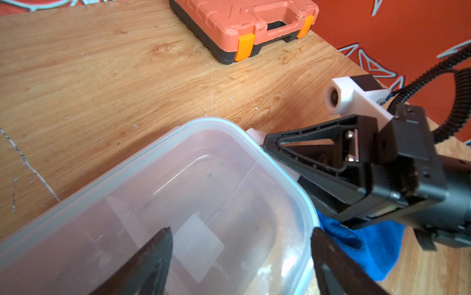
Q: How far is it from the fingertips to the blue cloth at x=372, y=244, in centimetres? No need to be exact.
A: 16 cm
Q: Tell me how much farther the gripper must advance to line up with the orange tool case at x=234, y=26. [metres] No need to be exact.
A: 0.24 m
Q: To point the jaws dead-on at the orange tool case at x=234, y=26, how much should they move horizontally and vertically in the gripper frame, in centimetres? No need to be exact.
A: 1 cm to the left, 12 cm up
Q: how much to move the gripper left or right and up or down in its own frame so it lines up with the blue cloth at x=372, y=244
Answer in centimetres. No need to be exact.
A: 14 cm to the right, 7 cm down
